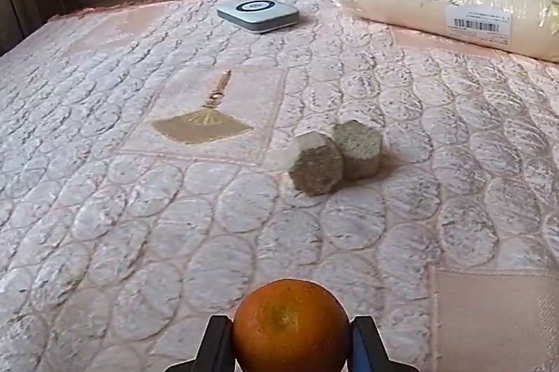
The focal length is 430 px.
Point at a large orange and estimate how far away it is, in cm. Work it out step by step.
Position in the image: (288, 328)
Endpoints: (233, 338), (348, 338)
Size in pixels = 348 - 233 = 115 px
Actual size ≈ 3.1 cm
Depth = focal length * actual size / size in pixels = 430 * 3.1 / 115 = 11.6 cm
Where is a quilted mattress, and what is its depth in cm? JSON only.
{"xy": [529, 249], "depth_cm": 18.0}
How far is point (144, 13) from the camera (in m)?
0.502
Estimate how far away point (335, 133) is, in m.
0.229
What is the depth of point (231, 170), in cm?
24.4
